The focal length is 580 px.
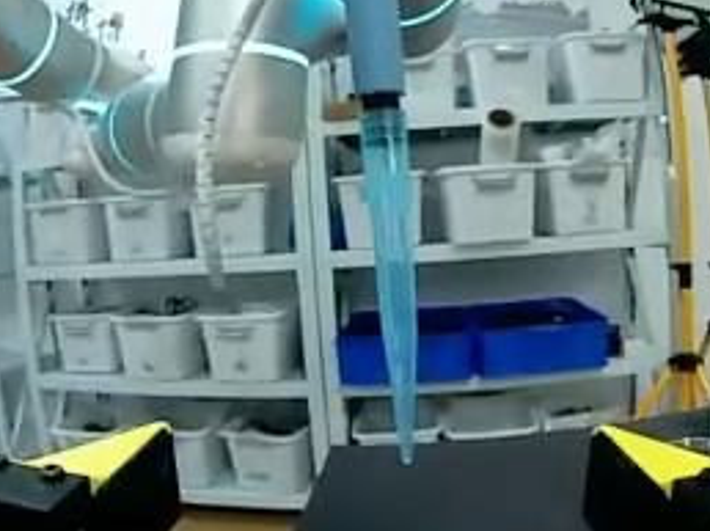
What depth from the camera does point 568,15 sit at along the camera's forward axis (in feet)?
7.13

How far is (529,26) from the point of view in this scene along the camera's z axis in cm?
219.9

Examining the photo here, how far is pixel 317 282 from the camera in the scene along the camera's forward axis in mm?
1845

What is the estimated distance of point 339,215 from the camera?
1.90 metres

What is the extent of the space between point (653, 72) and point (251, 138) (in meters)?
1.75

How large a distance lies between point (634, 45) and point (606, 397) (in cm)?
132.9

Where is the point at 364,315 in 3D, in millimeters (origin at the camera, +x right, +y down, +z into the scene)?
(37, 195, 2289)

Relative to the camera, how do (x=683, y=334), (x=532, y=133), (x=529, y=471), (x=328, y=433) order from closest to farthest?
(x=529, y=471)
(x=683, y=334)
(x=328, y=433)
(x=532, y=133)

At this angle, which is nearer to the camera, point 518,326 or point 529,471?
point 529,471

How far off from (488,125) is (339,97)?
2.821 ft

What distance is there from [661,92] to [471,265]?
1018 millimetres

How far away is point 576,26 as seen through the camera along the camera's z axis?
2.17m

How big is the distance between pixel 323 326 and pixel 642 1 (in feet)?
4.72

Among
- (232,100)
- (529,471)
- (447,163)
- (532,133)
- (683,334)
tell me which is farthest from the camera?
(447,163)

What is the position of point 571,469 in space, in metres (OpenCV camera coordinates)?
(0.216, 0.210, 0.535)

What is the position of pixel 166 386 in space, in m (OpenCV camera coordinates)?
(-0.659, 0.426, 1.929)

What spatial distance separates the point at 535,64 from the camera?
174.0cm

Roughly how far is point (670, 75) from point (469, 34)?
0.94 meters

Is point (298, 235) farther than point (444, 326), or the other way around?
point (444, 326)

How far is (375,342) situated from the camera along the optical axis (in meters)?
1.79

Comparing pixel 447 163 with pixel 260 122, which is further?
pixel 447 163

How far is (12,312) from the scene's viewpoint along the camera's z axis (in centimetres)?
252.2

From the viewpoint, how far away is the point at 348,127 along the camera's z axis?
70.62 inches
